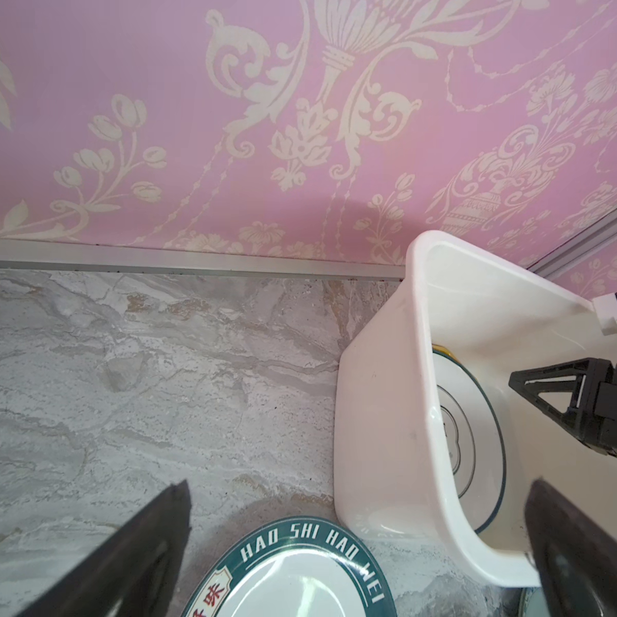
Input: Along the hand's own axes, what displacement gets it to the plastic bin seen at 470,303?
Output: right: 4.7 inches; down: 3.0 inches; forward: 10.4 inches
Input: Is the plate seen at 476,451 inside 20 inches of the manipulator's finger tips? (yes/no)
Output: yes
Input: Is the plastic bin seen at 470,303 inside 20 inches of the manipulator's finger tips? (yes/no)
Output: yes
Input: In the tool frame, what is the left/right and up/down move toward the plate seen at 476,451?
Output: right: 5.4 inches; down: 9.2 inches
